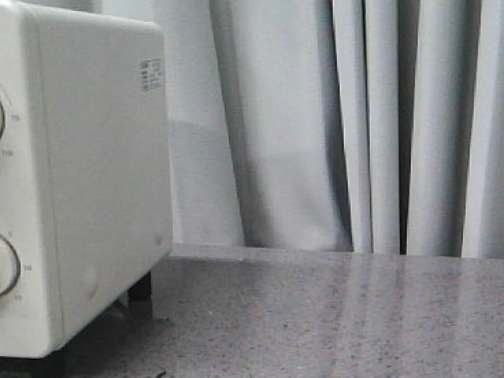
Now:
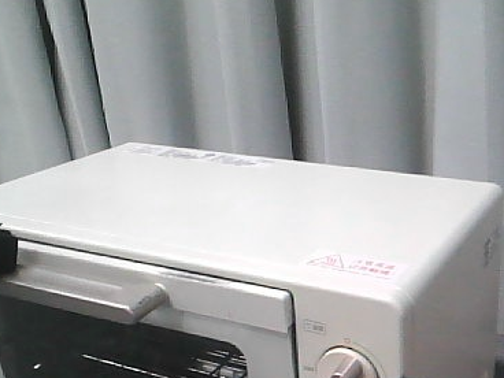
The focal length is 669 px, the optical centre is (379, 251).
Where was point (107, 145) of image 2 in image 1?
out of view
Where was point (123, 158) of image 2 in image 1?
out of view
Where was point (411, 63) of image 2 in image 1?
out of view
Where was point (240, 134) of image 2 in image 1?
out of view
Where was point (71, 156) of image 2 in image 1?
out of view
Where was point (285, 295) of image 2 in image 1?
out of view
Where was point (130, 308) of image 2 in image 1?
out of view
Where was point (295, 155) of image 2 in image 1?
out of view
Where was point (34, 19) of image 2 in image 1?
out of view
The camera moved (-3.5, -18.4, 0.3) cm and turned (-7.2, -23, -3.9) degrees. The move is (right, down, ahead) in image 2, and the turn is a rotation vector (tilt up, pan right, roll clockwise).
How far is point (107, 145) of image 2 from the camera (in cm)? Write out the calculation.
Same point in image 1: out of view, so can't triangulate
Depth by eye ≈ 85.7 cm
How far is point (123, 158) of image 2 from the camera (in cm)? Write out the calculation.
Same point in image 1: out of view, so can't triangulate
Depth by eye ≈ 56.8 cm
